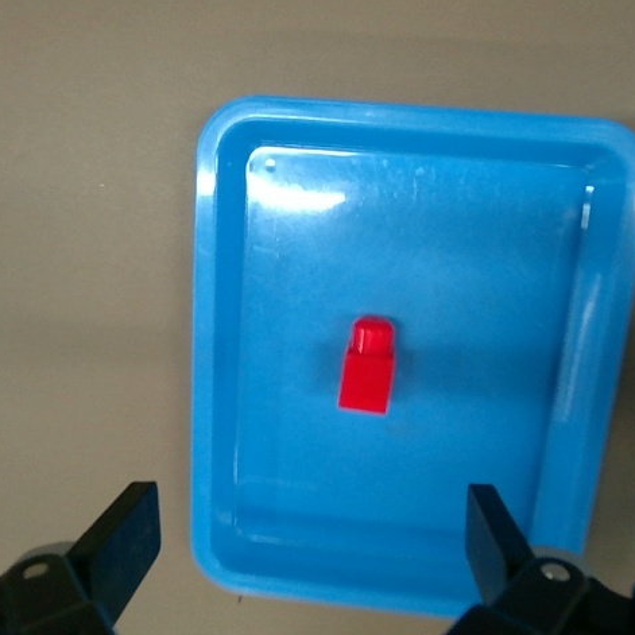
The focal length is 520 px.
lateral correction for the blue tray seen at <213, 325>: left
TCP lateral offset to the red block seen at <368, 367> (cm): right: 2.4
Wrist-cam up/down from the tool axis toward the blue tray seen at <213, 325>: up
